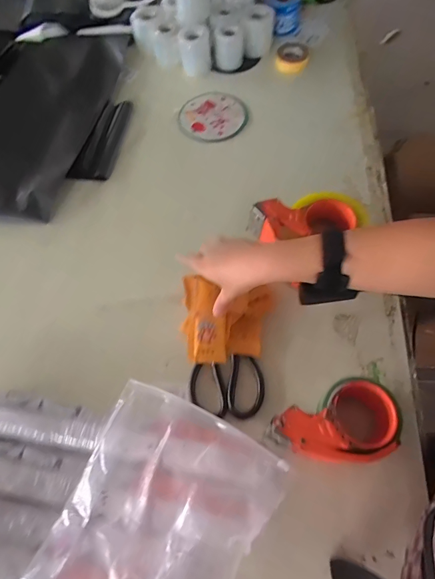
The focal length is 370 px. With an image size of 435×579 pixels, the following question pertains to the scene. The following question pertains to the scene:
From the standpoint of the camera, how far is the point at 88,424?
446 millimetres

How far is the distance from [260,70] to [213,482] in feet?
2.724

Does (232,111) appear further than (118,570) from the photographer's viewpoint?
Yes

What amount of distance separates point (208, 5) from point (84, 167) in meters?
0.449

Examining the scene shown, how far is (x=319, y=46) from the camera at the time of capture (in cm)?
88.4

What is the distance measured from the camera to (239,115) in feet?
2.556

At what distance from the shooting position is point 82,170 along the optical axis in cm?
71.3

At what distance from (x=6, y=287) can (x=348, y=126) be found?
0.684 m

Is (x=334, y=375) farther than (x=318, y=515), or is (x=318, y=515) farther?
(x=334, y=375)

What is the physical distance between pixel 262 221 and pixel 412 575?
0.478m

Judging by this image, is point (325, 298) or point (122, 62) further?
point (122, 62)

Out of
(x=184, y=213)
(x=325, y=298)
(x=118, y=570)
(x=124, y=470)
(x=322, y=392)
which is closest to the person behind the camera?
(x=118, y=570)

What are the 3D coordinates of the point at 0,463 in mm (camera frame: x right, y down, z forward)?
(-255, 205, 415)

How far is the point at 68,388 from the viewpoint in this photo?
0.521 meters

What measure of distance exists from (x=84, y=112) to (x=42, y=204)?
250mm

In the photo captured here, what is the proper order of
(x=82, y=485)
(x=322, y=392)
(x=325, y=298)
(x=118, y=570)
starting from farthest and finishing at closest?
1. (x=322, y=392)
2. (x=325, y=298)
3. (x=82, y=485)
4. (x=118, y=570)

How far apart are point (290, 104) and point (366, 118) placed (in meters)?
0.151

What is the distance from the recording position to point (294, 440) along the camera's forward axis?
427 millimetres

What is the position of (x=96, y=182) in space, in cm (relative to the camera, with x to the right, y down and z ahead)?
(-22.6, -19.7, 71.0)

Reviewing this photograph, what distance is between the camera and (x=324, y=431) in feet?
1.402

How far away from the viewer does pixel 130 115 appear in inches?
31.27

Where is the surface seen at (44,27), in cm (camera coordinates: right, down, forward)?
(-40.4, -60.6, 92.3)

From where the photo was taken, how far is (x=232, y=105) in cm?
80.8
